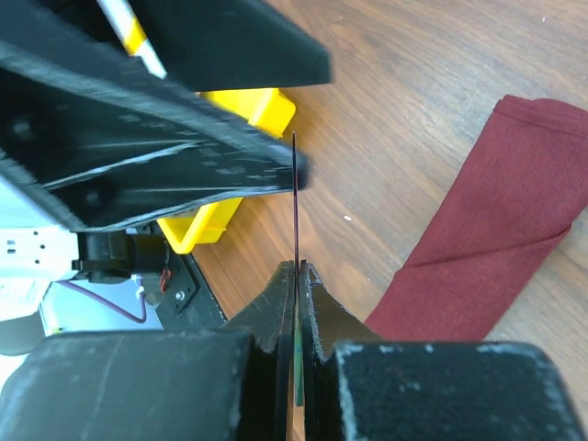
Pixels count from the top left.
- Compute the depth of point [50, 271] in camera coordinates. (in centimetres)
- That's 42.4 cm.
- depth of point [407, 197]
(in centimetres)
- Close to 34.2 cm.
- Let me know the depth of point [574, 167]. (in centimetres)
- Looks like 24.5 cm.
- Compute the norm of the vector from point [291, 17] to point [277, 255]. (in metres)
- Somewhere around 0.295 m.
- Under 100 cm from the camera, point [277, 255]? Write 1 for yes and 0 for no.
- 1
